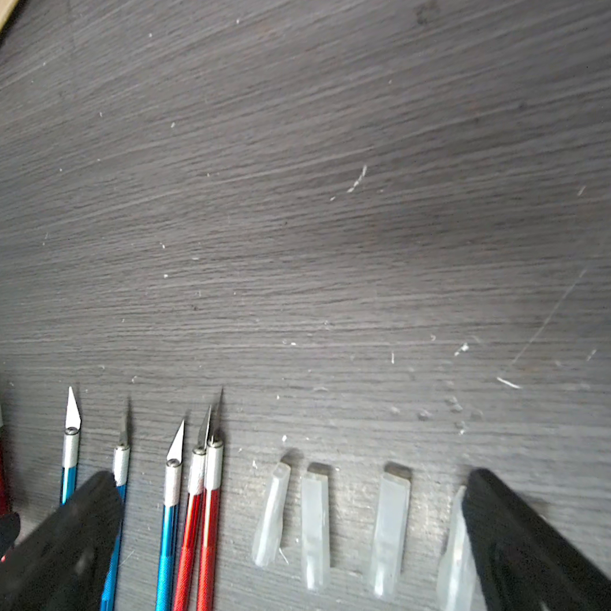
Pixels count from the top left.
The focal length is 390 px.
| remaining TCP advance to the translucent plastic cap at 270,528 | 4.6 cm |
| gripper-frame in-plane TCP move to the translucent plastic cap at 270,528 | 1.5 cm left, 9.0 cm down |
